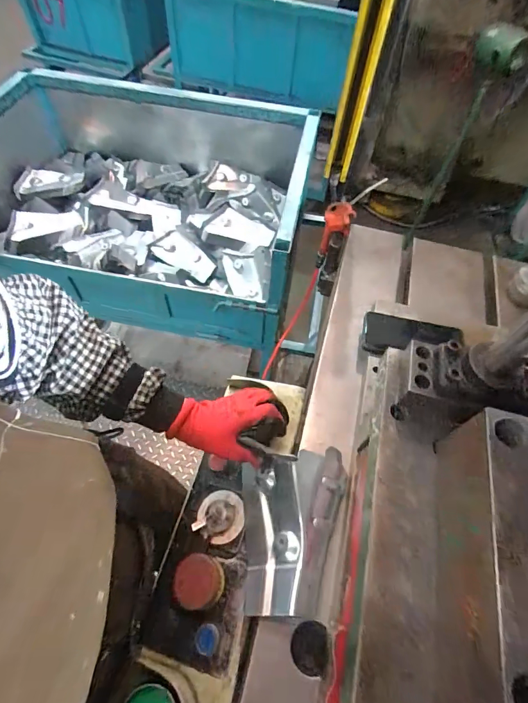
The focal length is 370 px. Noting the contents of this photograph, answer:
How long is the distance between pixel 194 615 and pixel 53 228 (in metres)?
1.09

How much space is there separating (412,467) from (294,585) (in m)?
0.20

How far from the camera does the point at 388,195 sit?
251.0cm

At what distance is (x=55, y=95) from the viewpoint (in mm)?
1202

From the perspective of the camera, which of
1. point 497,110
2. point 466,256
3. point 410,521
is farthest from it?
point 497,110

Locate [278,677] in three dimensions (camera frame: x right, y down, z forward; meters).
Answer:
(0.016, 0.359, 0.426)

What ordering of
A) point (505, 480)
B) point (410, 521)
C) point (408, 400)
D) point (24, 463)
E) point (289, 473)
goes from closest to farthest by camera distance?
point (24, 463), point (505, 480), point (410, 521), point (408, 400), point (289, 473)

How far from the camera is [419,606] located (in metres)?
0.35

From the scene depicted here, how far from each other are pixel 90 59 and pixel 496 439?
8.315ft

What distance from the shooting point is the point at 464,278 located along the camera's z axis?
2.469 ft

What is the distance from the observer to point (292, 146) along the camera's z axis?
118.1cm

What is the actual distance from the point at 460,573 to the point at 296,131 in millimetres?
1200

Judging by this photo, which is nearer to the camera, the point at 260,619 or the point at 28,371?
the point at 28,371

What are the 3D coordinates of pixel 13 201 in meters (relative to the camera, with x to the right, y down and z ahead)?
(-0.803, -0.485, 1.181)

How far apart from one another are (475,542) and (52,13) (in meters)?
2.62

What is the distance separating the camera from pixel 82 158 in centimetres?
136.7

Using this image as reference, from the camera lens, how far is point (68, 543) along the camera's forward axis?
0.798 feet

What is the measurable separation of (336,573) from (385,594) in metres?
0.11

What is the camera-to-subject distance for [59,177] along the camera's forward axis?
3.879 feet

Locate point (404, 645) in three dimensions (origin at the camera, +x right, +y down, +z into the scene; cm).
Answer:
(12.2, 25.4, 33.3)

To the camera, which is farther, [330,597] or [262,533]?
[262,533]

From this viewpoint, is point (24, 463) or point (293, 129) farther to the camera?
point (293, 129)

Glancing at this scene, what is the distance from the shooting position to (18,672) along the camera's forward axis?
0.21 m
